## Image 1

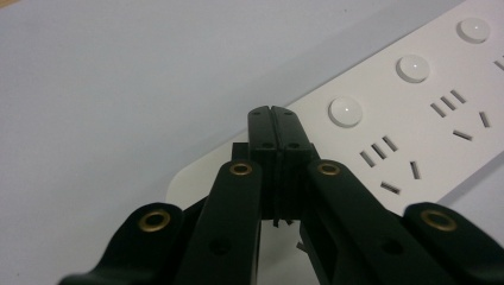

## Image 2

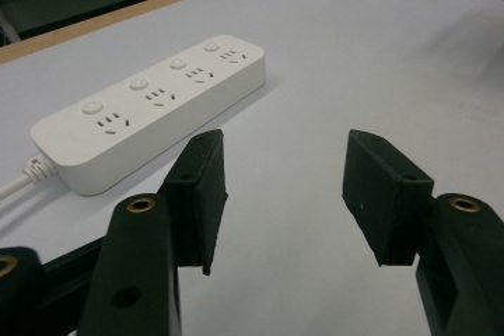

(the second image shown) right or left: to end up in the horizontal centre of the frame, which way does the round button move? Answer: right
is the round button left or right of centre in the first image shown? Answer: right
